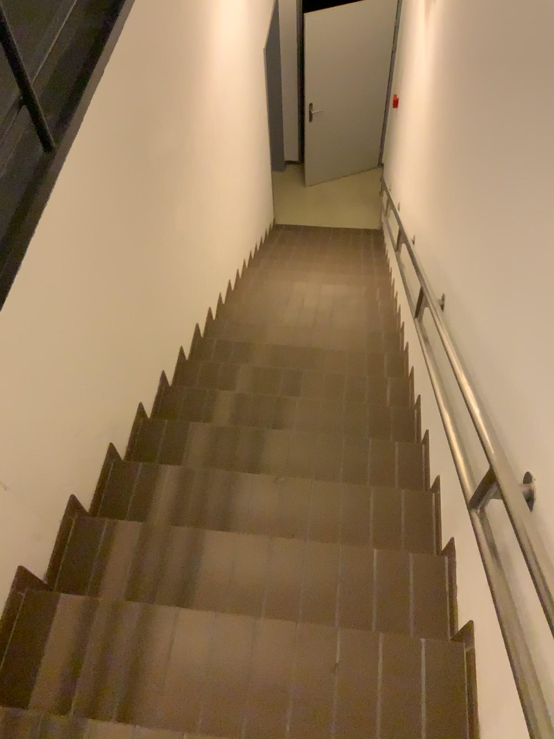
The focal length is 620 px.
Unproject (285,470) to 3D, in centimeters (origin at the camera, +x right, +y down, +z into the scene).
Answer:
(4, 41, 235)

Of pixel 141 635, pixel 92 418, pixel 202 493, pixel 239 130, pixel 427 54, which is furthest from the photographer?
pixel 239 130

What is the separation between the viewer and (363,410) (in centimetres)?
278

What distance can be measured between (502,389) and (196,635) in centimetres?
97

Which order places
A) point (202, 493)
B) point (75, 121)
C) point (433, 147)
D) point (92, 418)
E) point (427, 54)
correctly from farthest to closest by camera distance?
1. point (427, 54)
2. point (433, 147)
3. point (202, 493)
4. point (92, 418)
5. point (75, 121)

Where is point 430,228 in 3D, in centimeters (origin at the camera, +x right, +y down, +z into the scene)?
(71, -62, 285)

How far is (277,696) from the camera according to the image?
1489 millimetres

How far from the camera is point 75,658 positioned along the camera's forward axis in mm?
1556

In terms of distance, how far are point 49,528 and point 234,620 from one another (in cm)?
60

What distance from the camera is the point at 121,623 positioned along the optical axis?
5.24 ft

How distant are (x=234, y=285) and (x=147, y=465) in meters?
2.32

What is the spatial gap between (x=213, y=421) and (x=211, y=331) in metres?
1.06

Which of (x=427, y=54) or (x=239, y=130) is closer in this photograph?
(x=427, y=54)

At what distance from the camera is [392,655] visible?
155 centimetres

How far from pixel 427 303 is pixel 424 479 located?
0.75 meters

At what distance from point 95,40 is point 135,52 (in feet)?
0.92

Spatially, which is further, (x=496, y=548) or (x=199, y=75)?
(x=199, y=75)

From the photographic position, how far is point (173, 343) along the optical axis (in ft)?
10.2

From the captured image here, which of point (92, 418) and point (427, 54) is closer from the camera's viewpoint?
point (92, 418)

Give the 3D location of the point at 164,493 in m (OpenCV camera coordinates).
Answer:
(-0.39, 0.47, 2.19)

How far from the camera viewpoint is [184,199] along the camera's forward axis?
10.0 feet

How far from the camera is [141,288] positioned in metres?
2.51

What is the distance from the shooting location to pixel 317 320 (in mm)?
3904
